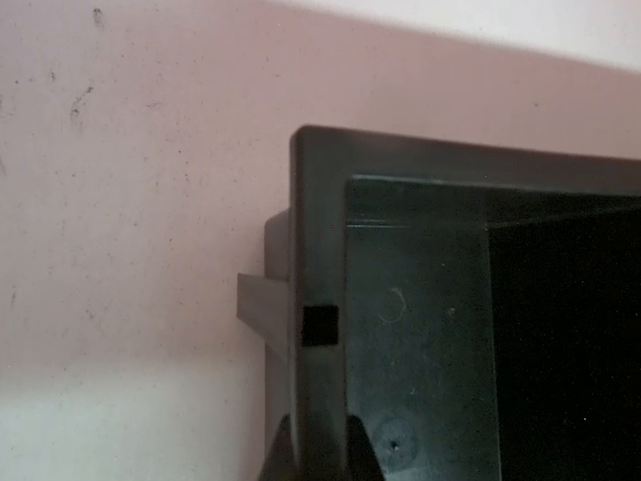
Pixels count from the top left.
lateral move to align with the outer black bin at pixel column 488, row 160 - right by 4.2 cm
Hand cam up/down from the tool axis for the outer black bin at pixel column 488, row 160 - up
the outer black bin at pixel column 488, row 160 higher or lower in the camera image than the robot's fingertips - higher
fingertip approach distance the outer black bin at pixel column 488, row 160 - 2.9 cm
